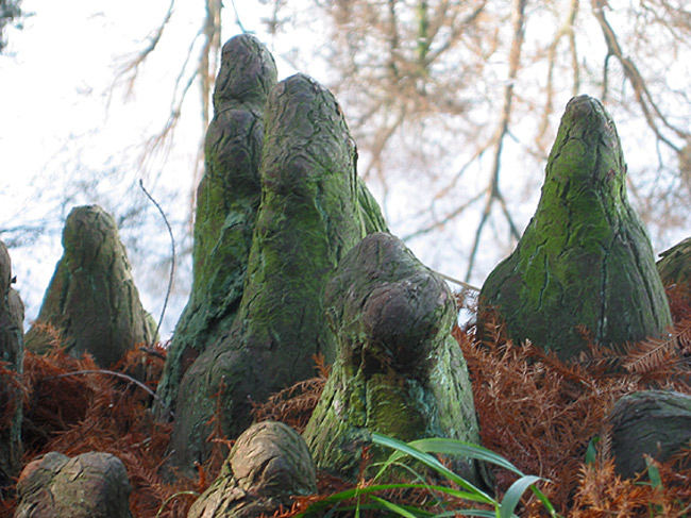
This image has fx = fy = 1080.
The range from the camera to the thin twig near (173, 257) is 1.56 meters.
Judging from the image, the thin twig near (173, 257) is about 0.22 meters long.
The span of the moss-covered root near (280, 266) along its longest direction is 0.41 meters.
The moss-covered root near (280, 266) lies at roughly 1.14 meters from the camera.
